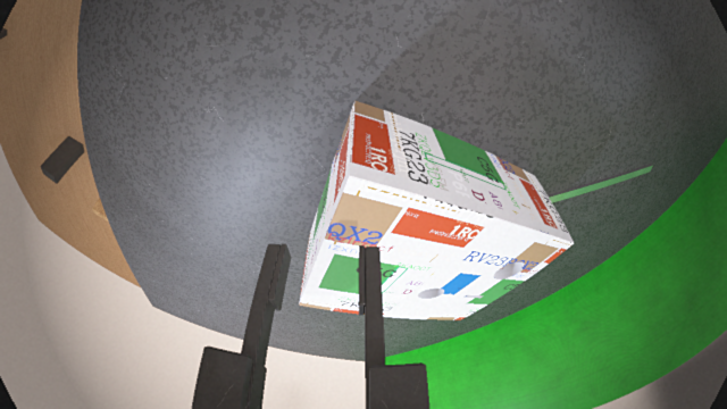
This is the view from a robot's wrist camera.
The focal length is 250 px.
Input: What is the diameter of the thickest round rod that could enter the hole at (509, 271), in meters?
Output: 0.026
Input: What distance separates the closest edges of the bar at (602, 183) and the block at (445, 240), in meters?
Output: 0.031
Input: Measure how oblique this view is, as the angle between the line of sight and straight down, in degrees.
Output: 46
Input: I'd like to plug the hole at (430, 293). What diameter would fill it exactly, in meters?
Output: 0.022
